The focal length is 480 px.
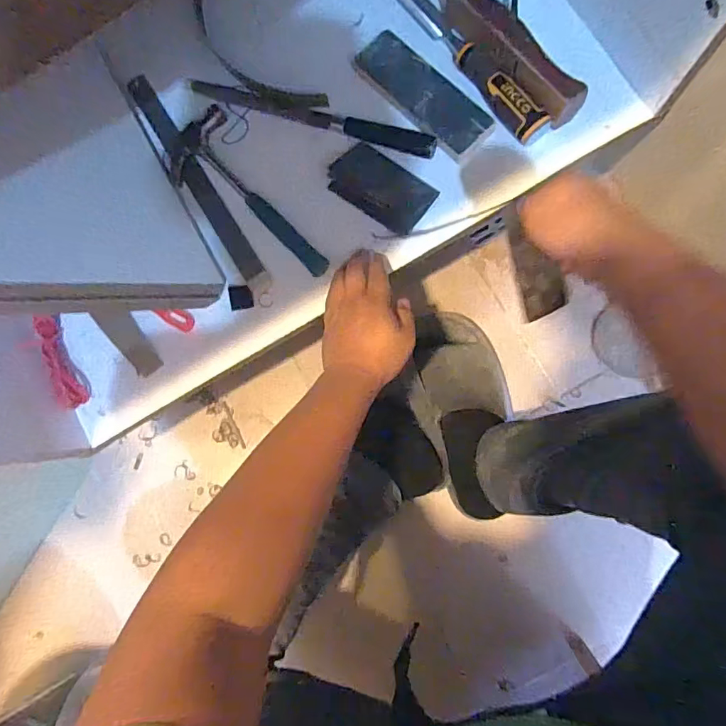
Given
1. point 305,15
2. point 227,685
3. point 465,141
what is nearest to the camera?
point 227,685

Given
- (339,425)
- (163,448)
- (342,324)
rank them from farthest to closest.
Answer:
(163,448) > (342,324) > (339,425)

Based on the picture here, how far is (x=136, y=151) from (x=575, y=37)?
1.761ft

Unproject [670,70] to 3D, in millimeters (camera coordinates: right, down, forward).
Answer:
(313, -298, 494)

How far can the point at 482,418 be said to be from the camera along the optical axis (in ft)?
2.01

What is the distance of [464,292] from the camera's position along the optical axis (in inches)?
28.07

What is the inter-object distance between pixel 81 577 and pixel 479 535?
625 mm

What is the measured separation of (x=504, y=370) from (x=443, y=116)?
0.34 meters

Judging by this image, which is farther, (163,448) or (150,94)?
(163,448)

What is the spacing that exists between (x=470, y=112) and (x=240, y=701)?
1.913ft

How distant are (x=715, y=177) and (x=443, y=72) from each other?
1.031 feet

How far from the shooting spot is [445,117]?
1.833 feet

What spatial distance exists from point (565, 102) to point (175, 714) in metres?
0.61

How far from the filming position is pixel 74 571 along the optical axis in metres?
0.77

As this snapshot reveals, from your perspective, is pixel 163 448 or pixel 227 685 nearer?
pixel 227 685

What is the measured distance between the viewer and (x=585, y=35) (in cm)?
56.0

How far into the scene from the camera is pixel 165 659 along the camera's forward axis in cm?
26.0

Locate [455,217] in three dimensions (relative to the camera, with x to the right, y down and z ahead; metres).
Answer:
(0.107, -0.168, 0.560)

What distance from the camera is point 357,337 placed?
477 millimetres

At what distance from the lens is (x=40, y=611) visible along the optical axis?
0.76 m

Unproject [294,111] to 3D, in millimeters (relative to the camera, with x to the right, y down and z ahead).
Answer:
(-83, -305, 590)

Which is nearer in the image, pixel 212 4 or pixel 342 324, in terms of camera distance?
pixel 342 324

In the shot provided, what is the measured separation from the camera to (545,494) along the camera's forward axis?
0.50 m
